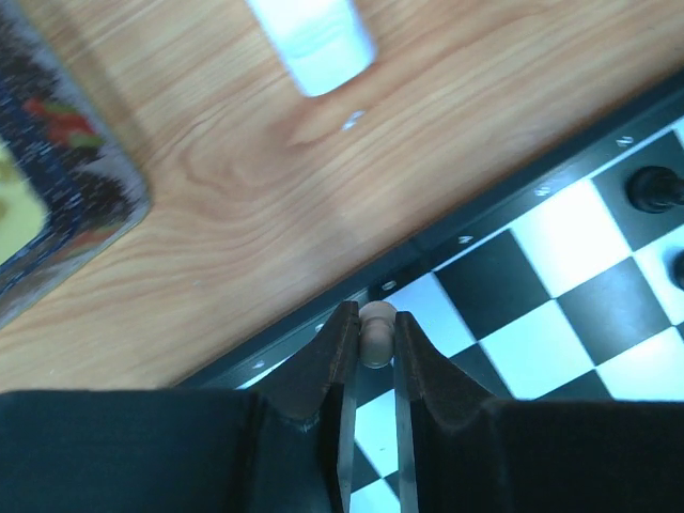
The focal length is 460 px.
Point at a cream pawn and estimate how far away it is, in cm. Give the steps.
Pixel: (378, 319)
Edge pixels: (377, 300), (377, 368)
Span in pixels = 368 − 300 = 68 px
Actual span ≈ 2.0 cm
Depth = focal length × actual span / span in pixels = 460 × 2.0 / 68 = 13.5 cm
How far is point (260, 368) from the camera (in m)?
0.188
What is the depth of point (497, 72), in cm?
17.1
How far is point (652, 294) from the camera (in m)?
0.165
